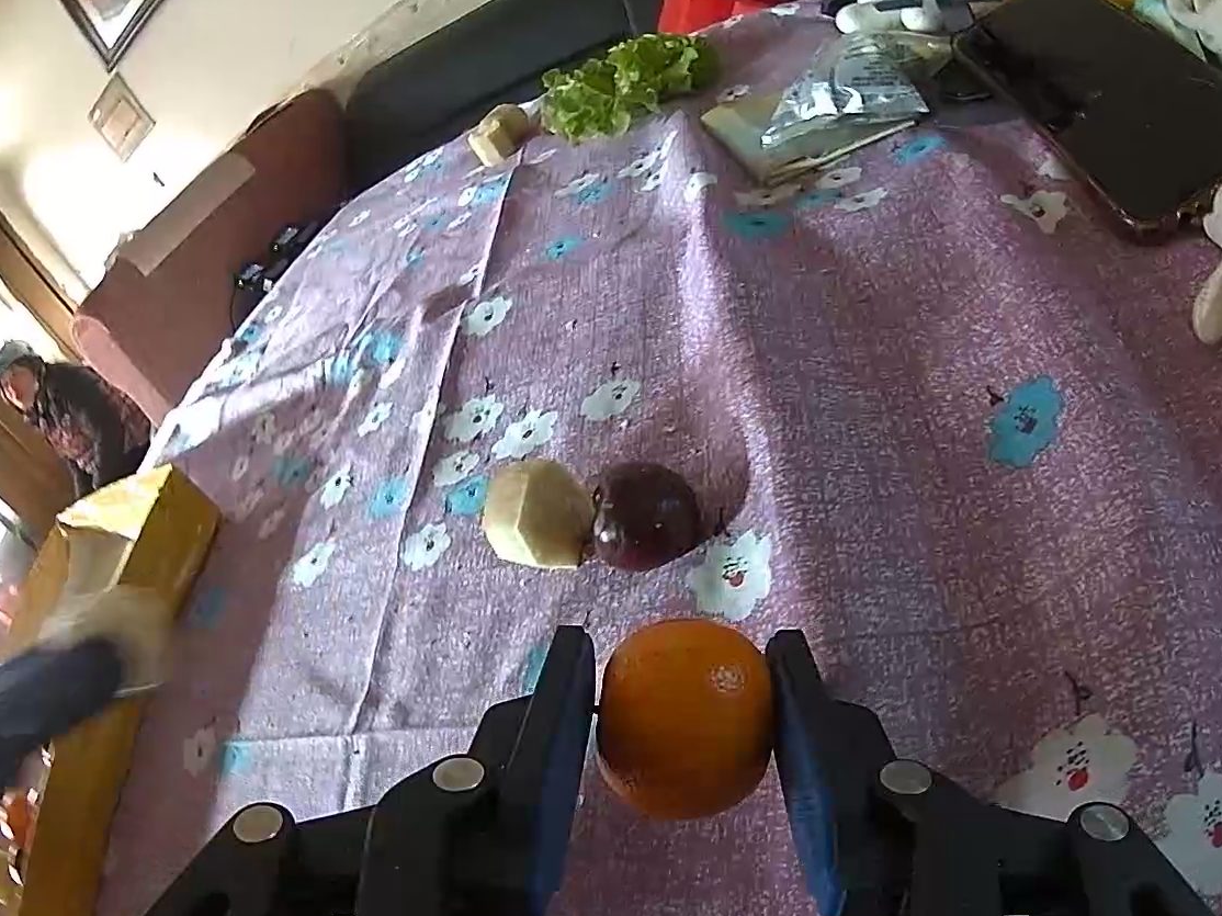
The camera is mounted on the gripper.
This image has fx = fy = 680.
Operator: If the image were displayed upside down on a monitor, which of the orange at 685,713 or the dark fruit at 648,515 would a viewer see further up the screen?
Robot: the orange
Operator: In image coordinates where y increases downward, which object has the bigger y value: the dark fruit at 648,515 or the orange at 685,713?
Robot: the orange
